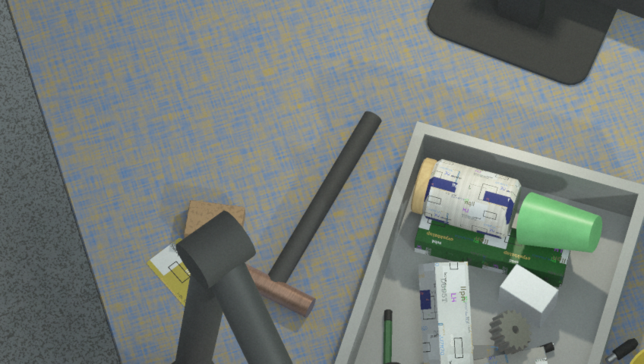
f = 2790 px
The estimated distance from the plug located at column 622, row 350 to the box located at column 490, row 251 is 0.7 feet.
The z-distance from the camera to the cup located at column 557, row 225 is 11.0 feet.
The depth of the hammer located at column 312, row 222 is 11.3 feet.
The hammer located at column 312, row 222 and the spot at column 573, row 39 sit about 1.4 feet from each other.
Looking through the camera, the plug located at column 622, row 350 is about 11.1 feet away.
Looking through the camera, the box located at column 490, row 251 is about 11.2 feet away.
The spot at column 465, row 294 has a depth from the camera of 10.8 feet.
